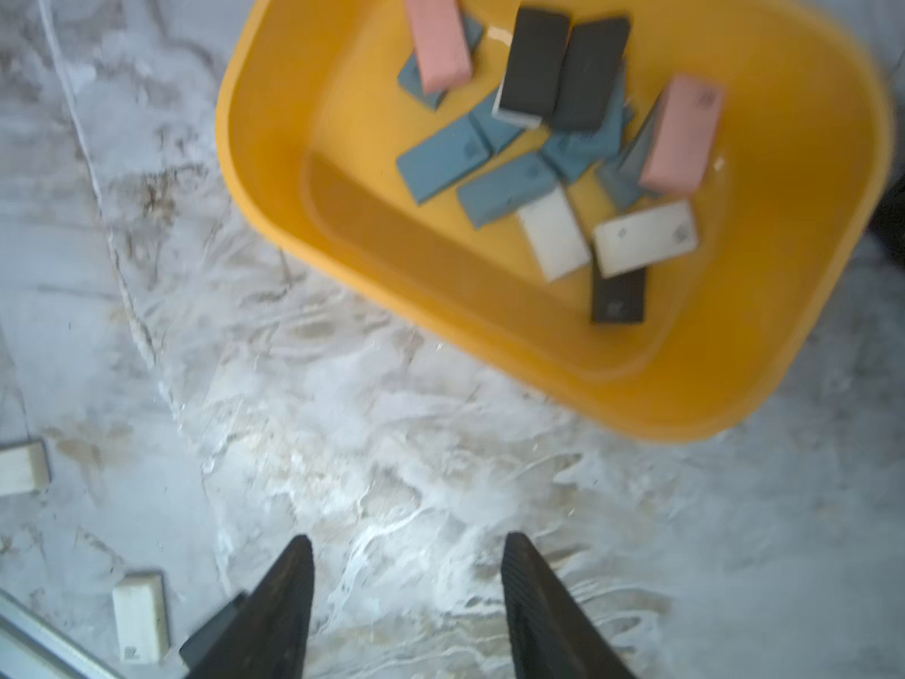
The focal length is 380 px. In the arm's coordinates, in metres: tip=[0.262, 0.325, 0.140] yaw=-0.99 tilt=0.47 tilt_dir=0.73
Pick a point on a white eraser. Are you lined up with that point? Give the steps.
White eraser: pixel (12, 470)
Going straight down, the gripper lands at: (427, 432)
Offset right in the picture ≈ -0.243 m
Offset up in the picture ≈ -0.025 m
Picture right, in the arm's axes = (cos(yaw), sin(yaw)) = (cos(-0.99), sin(-0.99)) = (0.549, -0.836)
Picture up, in the arm's axes = (-sin(yaw), cos(yaw)) = (0.836, 0.549)
Move = offset right · picture right + offset up · picture up = -0.243 · (0.549, -0.836) + (-0.025) · (0.836, 0.549) = (-0.154, 0.189) m
New position = tip + move = (0.262, 0.325) + (-0.154, 0.189) = (0.108, 0.514) m
Distance to move = √((-0.154)² + 0.189²) = 0.244 m
Lined up (within 0.02 m)? 0.244 ≥ 0.02, so no
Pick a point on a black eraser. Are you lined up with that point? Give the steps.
Black eraser: pixel (589, 69)
Going straight down, the gripper lands at: (427, 432)
Offset right in the picture ≈ 0.073 m
Offset up in the picture ≈ 0.165 m
Picture right, in the arm's axes = (cos(yaw), sin(yaw)) = (cos(-0.99), sin(-0.99)) = (0.549, -0.836)
Picture up, in the arm's axes = (-sin(yaw), cos(yaw)) = (0.836, 0.549)
Move = offset right · picture right + offset up · picture up = 0.073 · (0.549, -0.836) + 0.165 · (0.836, 0.549) = (0.178, 0.030) m
New position = tip + move = (0.262, 0.325) + (0.178, 0.030) = (0.440, 0.355) m
Distance to move = √(0.178² + 0.030²) = 0.181 m
Lined up (within 0.02 m)? 0.181 ≥ 0.02, so no
